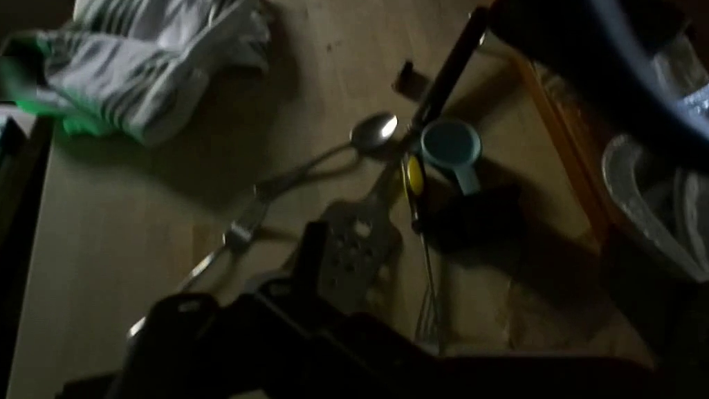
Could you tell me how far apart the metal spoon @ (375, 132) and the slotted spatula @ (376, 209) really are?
110 mm
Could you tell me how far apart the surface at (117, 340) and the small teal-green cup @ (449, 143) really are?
405 mm
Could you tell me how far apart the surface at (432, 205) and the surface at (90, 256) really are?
370 mm
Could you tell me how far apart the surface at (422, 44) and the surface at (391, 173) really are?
229 mm
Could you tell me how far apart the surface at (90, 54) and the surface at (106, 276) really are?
257 mm
